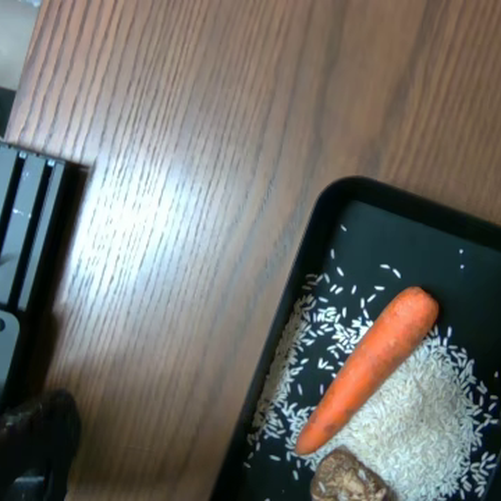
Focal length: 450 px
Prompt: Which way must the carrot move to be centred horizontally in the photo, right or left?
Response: Left.

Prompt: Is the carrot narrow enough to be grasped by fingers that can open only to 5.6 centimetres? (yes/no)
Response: Yes.

